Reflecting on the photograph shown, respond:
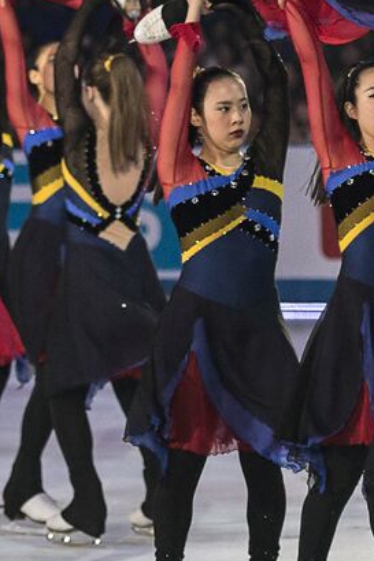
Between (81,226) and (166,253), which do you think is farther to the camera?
(166,253)

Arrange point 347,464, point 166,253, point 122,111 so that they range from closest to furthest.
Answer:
point 347,464
point 122,111
point 166,253

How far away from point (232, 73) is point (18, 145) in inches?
137

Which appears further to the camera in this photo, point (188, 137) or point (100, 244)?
point (100, 244)

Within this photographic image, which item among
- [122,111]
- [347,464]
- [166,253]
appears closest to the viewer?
[347,464]

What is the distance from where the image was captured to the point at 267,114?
9.88 meters

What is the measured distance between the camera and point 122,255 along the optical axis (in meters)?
12.4

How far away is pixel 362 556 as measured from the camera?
11846 mm

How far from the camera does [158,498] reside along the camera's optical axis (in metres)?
10.1

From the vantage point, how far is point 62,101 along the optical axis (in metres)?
12.1

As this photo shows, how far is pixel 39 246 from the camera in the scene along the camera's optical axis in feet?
42.4

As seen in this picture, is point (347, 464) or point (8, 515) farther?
point (8, 515)

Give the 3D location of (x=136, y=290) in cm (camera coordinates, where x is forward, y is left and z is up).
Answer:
(1240, 15, -3)

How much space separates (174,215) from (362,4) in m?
0.67

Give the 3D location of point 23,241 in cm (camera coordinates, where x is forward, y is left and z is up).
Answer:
(1303, 50, 12)

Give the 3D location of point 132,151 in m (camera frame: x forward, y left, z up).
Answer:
(12.06, 0.16, 0.37)

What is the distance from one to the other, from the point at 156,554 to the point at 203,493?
438 cm

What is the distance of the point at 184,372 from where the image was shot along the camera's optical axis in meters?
10.00

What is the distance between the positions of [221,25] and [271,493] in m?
19.8

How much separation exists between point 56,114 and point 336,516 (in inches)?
133

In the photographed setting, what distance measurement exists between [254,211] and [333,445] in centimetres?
66

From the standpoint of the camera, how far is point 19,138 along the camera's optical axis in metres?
13.3

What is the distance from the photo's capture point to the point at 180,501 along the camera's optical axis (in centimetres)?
1004
